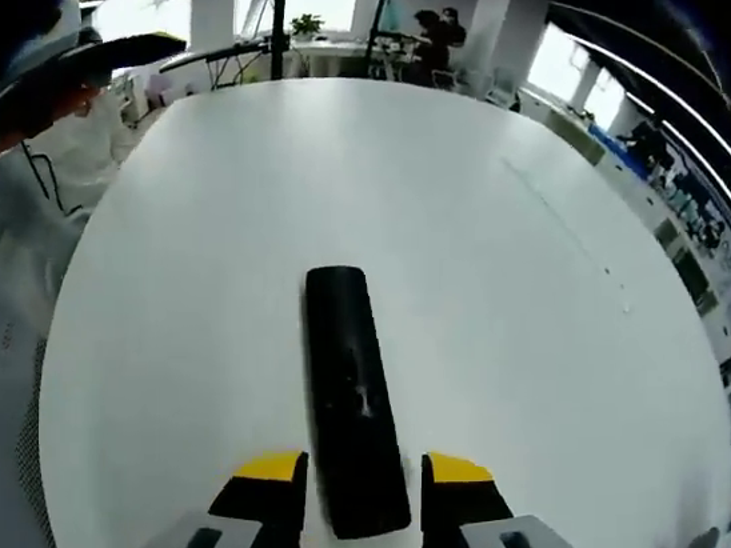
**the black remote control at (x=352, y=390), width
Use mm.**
Best guess: 40 mm.

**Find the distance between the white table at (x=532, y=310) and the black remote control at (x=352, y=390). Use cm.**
Roughly 16.5 cm in a straight line.

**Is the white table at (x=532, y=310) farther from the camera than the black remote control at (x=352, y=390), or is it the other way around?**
The white table lies farther out.

